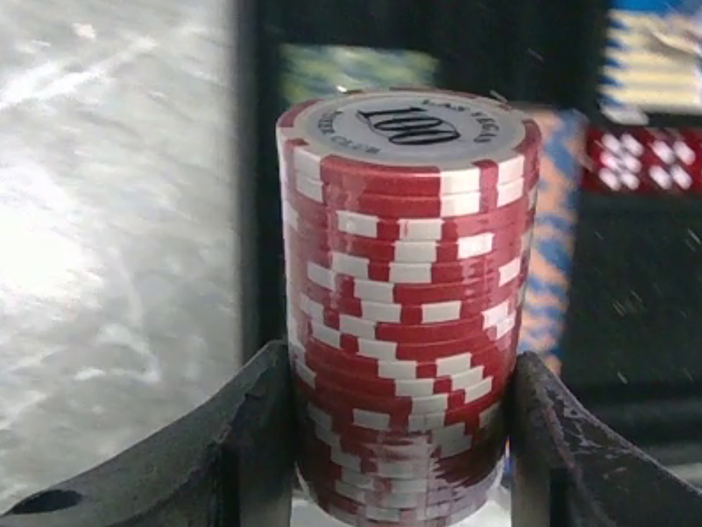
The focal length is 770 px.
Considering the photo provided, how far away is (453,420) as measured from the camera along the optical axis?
119 millimetres

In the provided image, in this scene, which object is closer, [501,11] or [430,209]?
[430,209]

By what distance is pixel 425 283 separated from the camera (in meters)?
0.105

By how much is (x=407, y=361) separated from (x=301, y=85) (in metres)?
0.101

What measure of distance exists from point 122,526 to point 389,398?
2.27 inches

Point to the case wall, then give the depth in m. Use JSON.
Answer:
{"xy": [264, 20], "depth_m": 0.214}

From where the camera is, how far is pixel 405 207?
0.100 m

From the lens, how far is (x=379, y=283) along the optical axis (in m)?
0.106

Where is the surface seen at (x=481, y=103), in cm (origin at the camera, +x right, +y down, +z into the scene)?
(2.1, -2.6, 12.2)

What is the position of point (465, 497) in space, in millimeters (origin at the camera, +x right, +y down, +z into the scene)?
(20, 41, 131)

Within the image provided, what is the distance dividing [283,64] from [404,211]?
107mm

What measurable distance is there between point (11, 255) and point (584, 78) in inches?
6.87

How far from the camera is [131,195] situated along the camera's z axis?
0.770 ft

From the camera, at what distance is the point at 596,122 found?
218mm

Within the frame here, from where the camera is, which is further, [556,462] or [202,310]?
[202,310]

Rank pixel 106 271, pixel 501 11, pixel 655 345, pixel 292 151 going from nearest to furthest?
pixel 292 151, pixel 501 11, pixel 106 271, pixel 655 345

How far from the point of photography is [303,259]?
0.370 feet

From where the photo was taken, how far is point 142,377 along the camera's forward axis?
251 mm
